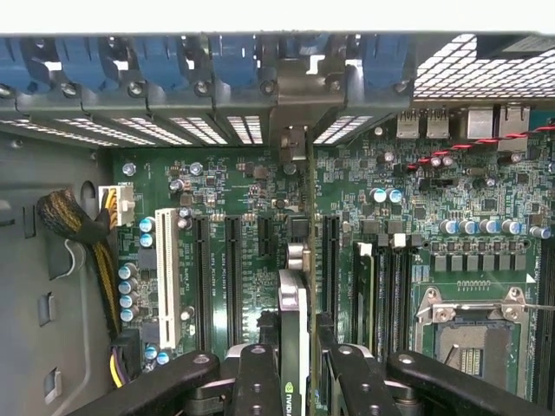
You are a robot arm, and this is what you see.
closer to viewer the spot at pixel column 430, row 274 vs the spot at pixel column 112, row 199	The spot at pixel column 112, row 199
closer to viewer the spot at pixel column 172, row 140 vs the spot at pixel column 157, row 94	The spot at pixel column 157, row 94
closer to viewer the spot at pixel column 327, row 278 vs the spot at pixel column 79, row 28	The spot at pixel column 79, row 28
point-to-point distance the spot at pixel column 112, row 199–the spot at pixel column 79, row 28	141 mm
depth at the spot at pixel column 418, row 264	222 mm
